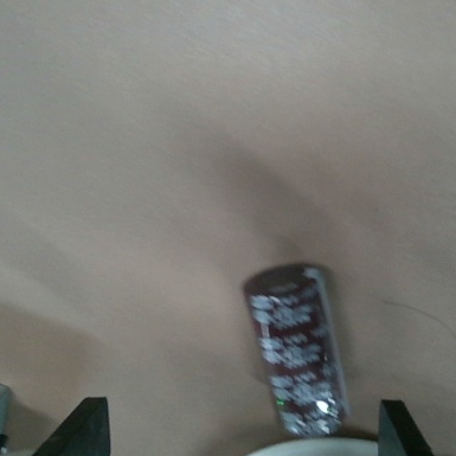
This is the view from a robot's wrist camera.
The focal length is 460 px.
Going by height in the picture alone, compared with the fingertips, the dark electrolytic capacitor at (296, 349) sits higher.
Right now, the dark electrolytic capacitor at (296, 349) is 3.2 centimeters from the gripper tips.
